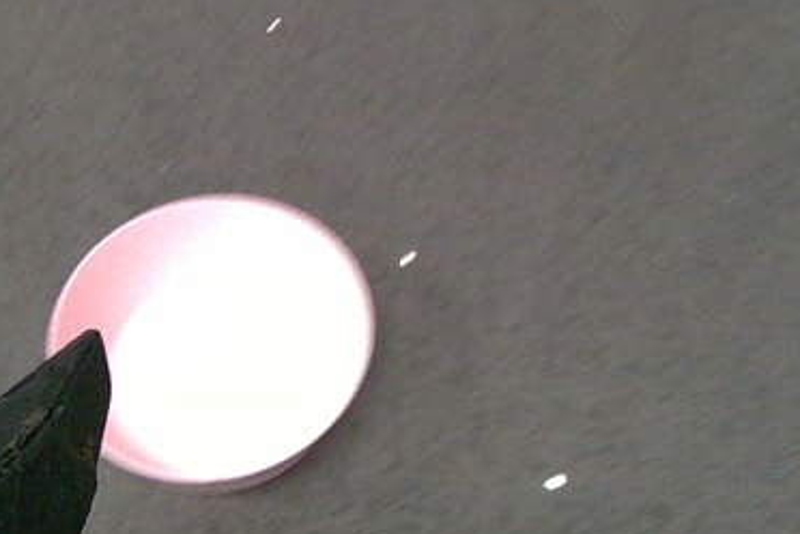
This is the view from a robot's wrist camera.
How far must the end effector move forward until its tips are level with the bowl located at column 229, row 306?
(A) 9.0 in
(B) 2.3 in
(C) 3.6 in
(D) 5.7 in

A

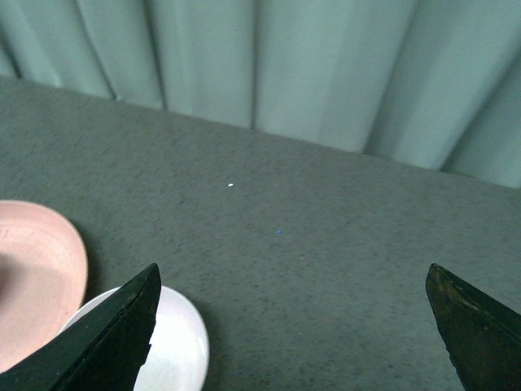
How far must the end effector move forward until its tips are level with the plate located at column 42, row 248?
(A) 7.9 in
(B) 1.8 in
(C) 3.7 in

A

